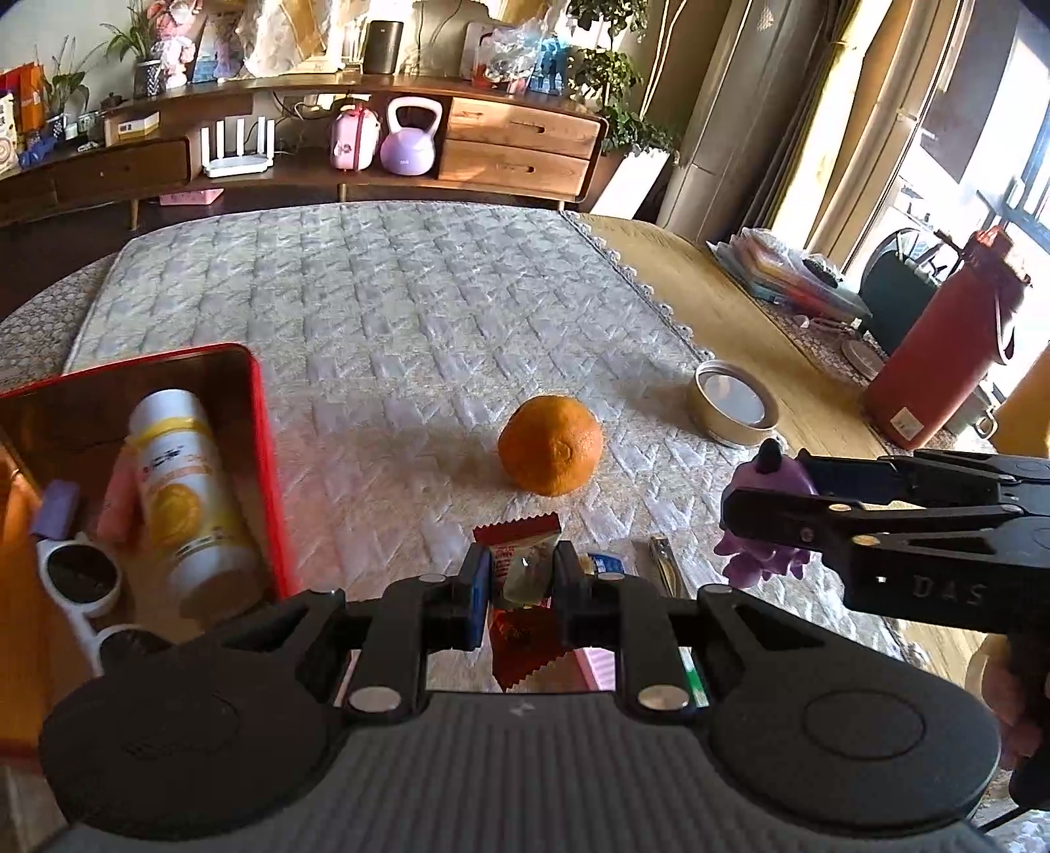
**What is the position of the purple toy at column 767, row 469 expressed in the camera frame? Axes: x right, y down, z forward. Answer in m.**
(0.091, 0.012, 0.165)

